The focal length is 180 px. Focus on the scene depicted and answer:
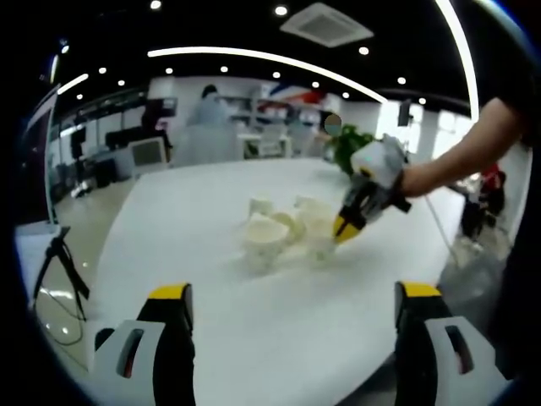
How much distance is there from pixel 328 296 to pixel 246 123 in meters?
5.236

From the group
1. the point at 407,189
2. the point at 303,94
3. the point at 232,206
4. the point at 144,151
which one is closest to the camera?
the point at 407,189

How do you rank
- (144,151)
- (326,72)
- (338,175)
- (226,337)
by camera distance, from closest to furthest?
(226,337)
(338,175)
(144,151)
(326,72)

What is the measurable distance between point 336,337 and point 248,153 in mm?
2971

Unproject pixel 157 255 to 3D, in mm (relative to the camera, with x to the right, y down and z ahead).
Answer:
(-290, 105, 308)

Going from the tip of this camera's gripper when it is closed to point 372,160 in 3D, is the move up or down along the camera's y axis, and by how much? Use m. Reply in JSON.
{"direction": "up", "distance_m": 0.119}

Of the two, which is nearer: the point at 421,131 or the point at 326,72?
the point at 326,72

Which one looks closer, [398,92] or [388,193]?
[388,193]

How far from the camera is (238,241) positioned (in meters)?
0.400

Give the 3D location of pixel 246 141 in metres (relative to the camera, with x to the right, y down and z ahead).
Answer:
(-0.705, -1.085, 2.756)

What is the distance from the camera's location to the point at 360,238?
1.507 ft

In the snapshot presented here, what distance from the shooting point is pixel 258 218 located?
37.8cm

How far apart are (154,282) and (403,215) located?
0.815 metres

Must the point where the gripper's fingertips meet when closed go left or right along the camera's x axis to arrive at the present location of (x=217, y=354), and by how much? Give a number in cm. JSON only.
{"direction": "left", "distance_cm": 9.4}

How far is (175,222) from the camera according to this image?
1.420 ft

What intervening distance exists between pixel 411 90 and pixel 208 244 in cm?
548.8

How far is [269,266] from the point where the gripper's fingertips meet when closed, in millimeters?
213

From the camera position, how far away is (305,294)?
28.6cm

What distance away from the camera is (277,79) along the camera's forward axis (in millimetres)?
4522

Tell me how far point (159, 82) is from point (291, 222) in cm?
528.1

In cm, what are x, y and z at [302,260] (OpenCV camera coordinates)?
(2.7, 10.9, 36.8)

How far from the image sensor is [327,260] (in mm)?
373

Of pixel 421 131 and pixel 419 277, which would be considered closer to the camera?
pixel 419 277

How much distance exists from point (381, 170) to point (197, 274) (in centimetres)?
36.0

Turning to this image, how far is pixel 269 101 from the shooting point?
4.723 m

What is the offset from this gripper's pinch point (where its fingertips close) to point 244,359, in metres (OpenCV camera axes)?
(-0.056, 0.148, 0.044)

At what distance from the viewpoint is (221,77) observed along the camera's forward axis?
371.3 centimetres
